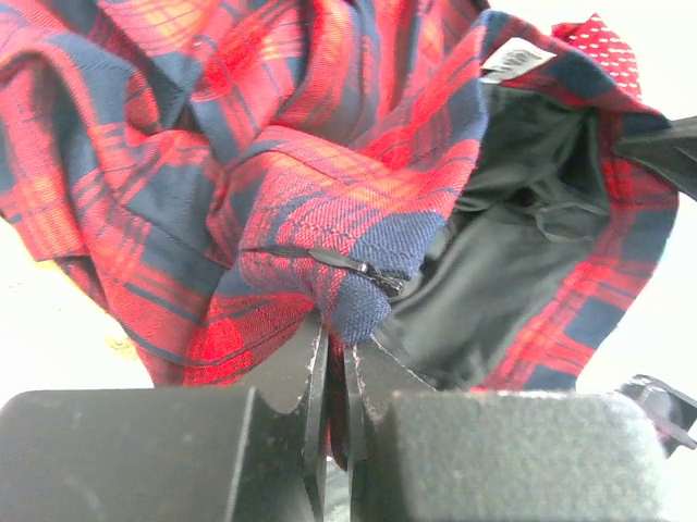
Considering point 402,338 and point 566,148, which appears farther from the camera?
point 566,148

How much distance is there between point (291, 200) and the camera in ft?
0.43

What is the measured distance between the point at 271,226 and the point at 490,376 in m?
0.22

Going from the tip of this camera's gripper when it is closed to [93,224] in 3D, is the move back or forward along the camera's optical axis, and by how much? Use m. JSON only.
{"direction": "forward", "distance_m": 0.042}

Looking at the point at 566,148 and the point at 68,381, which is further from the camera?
the point at 566,148

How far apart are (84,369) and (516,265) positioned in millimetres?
299

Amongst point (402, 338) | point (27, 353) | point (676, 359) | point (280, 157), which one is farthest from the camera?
point (676, 359)

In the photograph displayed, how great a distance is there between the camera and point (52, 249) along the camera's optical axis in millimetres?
191

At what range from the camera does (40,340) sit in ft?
0.75

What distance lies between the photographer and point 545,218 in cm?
33.7

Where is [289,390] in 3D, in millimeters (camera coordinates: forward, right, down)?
(77, -9, 23)

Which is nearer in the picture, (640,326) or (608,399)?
(608,399)

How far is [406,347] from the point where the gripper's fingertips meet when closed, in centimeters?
15.0

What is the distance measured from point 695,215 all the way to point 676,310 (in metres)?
0.14

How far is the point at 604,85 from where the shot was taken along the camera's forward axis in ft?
0.81

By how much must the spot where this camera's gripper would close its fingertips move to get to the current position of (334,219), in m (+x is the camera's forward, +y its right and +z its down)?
(-0.029, 0.000, -0.031)

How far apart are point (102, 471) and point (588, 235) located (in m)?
0.37

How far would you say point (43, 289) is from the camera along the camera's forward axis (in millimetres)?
230

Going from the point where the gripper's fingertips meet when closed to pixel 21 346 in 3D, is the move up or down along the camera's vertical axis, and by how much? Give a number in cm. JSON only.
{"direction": "down", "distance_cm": 2.5}

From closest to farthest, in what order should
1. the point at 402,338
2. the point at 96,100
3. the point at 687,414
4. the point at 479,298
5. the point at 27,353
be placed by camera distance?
the point at 96,100 → the point at 27,353 → the point at 402,338 → the point at 479,298 → the point at 687,414

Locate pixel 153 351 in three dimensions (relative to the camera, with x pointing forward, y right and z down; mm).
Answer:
(204, -90, 42)

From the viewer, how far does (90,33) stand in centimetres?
24.0

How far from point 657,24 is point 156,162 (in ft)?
2.28

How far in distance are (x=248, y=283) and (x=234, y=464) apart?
0.12 m

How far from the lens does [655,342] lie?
0.62m

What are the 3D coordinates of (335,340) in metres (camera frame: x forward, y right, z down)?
(0.116, -0.001, 0.021)

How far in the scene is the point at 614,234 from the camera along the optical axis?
0.32m
